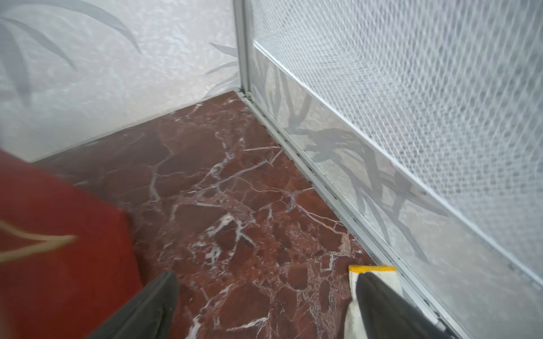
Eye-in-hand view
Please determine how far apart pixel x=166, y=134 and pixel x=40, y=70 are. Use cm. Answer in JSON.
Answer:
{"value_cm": 23.2}
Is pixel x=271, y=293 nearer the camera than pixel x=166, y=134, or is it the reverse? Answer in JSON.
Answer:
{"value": "pixel x=271, y=293"}
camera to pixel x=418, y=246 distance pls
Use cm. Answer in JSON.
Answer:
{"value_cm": 31.6}
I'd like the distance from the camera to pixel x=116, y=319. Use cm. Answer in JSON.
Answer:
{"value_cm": 6.4}
